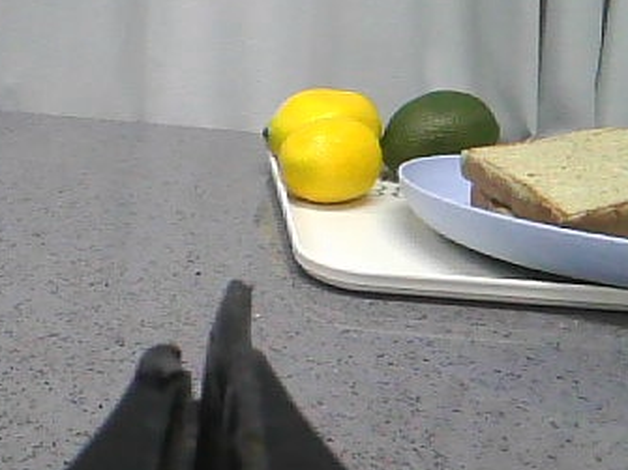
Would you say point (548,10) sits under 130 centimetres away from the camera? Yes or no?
Yes.
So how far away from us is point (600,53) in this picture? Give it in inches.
31.9 inches.
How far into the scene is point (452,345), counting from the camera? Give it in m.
0.419 metres.
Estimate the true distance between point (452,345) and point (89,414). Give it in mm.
171 millimetres.
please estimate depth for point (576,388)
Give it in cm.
39.5 centimetres.
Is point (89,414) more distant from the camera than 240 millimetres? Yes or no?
Yes.
